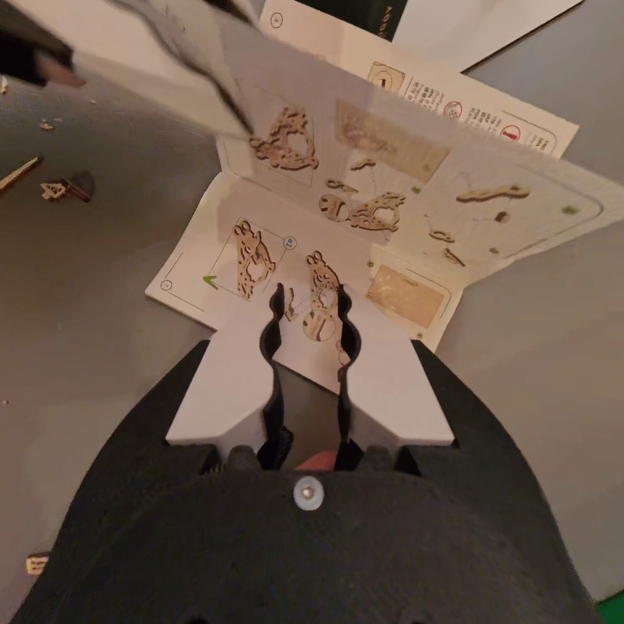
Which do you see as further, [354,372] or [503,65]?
[503,65]

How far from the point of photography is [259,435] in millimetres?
70

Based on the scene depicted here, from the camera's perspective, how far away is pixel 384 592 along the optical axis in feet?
0.127

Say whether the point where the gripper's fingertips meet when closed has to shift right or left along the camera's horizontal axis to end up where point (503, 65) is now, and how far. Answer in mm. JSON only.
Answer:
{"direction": "right", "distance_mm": 127}

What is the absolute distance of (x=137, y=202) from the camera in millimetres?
162

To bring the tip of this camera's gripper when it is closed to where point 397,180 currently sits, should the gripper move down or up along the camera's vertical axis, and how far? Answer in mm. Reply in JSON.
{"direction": "up", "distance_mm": 40}

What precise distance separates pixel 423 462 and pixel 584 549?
171 mm

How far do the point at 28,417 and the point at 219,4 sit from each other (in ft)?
0.732

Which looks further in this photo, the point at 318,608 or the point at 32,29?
the point at 32,29

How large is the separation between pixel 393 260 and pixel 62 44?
155 mm

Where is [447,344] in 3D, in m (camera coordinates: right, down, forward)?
(0.078, 0.019, 0.152)

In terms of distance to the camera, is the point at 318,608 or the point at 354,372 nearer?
the point at 318,608

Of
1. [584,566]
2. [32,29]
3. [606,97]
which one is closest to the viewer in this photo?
[32,29]

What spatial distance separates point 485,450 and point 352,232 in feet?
0.414

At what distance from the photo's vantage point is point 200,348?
89 millimetres

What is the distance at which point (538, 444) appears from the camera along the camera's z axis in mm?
145

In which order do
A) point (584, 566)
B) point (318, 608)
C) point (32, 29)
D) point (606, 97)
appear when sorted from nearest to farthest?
point (318, 608) → point (32, 29) → point (584, 566) → point (606, 97)

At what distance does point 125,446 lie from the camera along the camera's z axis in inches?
2.38

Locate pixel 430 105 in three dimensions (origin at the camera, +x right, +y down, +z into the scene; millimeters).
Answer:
(68, -118, 150)

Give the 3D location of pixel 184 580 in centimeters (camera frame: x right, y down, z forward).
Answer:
(-1.9, 4.0, 4.0)

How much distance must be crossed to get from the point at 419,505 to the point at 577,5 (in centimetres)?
32.1

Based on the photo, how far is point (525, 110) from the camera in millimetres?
144

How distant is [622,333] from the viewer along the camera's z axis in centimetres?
15.3

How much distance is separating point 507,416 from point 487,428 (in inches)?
4.30

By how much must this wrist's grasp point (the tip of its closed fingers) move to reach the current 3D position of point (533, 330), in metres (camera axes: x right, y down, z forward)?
(0.129, 0.026, 0.001)

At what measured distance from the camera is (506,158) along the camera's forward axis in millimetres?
81

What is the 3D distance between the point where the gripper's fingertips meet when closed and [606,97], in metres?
0.230
